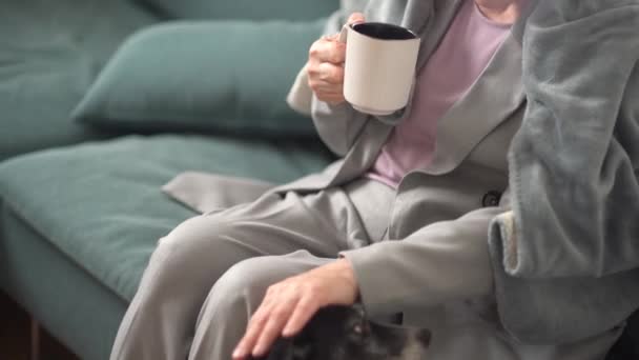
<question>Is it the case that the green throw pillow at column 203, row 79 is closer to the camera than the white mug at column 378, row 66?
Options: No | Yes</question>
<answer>No</answer>
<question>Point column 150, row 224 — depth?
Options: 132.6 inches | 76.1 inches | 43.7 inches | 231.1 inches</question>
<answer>76.1 inches</answer>
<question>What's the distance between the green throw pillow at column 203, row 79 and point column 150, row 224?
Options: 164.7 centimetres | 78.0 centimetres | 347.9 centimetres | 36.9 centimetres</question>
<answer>36.9 centimetres</answer>
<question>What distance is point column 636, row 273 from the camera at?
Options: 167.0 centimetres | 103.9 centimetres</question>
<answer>167.0 centimetres</answer>
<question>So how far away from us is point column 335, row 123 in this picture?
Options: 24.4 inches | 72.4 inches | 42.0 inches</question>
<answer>72.4 inches</answer>
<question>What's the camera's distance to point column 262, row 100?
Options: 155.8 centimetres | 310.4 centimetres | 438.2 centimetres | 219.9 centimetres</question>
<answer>219.9 centimetres</answer>
